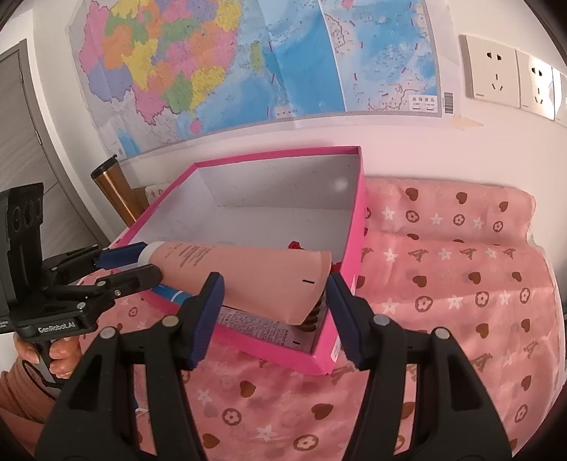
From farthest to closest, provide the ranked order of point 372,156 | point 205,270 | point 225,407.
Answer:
point 372,156, point 225,407, point 205,270

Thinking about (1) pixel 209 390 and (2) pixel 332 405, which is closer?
(2) pixel 332 405

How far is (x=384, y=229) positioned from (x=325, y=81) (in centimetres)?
21.6

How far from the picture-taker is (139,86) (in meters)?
0.333

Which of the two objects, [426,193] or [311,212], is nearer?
[426,193]

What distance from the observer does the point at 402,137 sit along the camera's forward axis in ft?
0.811

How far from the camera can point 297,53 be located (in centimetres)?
21.8

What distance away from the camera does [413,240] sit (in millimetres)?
268

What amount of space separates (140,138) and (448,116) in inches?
25.07

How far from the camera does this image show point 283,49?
21.9cm

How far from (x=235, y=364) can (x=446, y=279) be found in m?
0.260

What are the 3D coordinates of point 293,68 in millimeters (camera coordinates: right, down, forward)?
(16, -211, 236)

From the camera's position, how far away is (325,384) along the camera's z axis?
6.72 inches

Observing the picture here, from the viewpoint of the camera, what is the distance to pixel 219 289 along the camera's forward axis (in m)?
0.103

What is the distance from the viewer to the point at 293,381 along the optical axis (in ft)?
0.592

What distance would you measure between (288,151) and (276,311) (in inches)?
9.25

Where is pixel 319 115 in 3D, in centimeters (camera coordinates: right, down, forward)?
(5.1, -15.7, 27.4)
